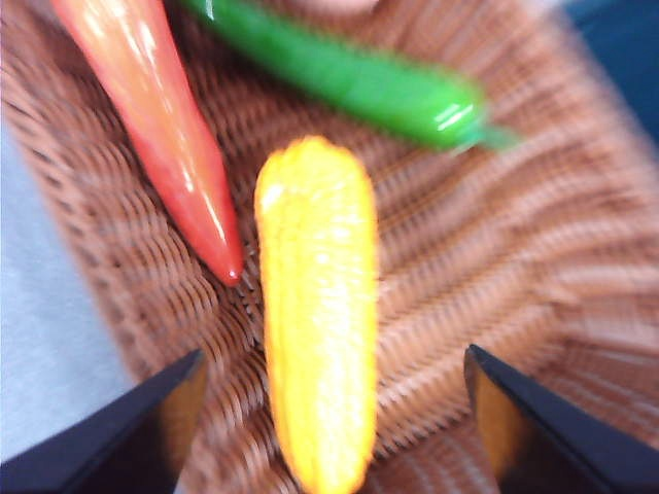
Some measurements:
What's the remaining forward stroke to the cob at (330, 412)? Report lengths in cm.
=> 3.3
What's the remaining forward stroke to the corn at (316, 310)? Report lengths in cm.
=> 4.9
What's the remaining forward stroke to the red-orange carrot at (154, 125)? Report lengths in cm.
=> 9.2
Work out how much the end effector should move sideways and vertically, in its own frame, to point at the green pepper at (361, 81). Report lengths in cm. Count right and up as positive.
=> 1.0, 6.7
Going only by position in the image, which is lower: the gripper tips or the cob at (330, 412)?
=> the cob at (330, 412)
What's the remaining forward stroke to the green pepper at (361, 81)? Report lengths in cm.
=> 11.6
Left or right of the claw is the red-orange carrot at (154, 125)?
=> left
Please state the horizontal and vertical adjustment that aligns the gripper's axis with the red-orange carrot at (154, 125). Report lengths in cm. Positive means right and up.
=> -7.6, 5.1
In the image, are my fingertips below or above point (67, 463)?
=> above
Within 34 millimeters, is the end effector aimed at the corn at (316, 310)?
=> yes
